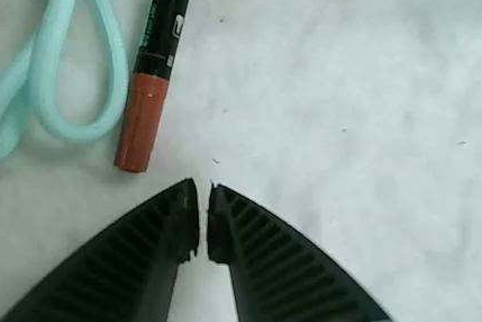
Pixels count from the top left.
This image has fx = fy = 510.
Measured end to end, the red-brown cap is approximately 1 inch.
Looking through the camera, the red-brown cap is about 6 inches away.
